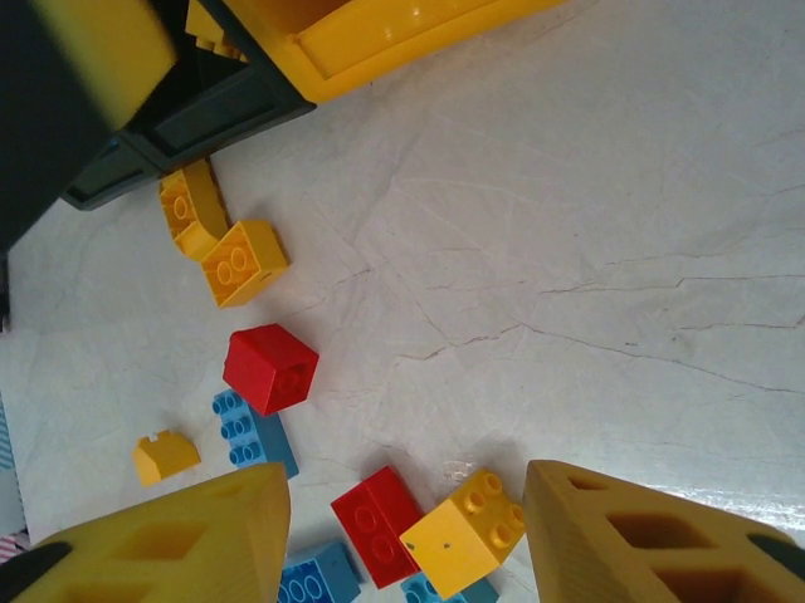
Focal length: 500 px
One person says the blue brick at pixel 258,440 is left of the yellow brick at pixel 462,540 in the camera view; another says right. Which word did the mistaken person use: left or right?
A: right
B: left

A

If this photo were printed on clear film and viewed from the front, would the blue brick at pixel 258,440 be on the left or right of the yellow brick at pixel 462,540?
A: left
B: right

A

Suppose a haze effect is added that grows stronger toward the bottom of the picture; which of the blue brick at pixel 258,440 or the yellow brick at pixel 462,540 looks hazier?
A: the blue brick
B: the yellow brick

B

